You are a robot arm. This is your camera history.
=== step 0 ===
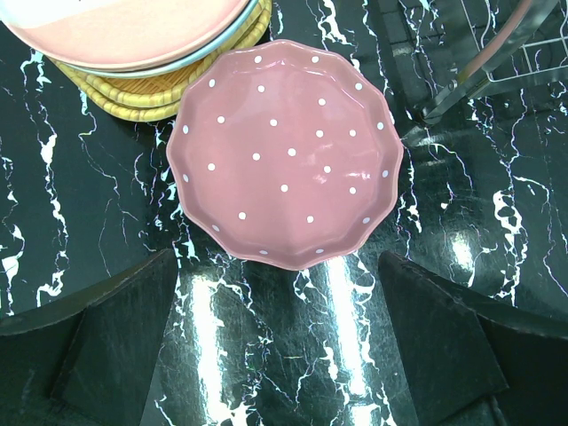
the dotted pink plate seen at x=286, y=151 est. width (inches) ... 8
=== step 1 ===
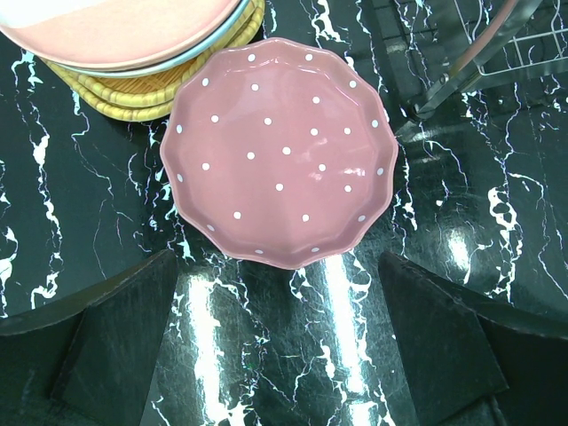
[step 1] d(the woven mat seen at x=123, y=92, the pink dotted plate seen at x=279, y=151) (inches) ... 5
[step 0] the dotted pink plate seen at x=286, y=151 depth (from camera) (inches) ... 12
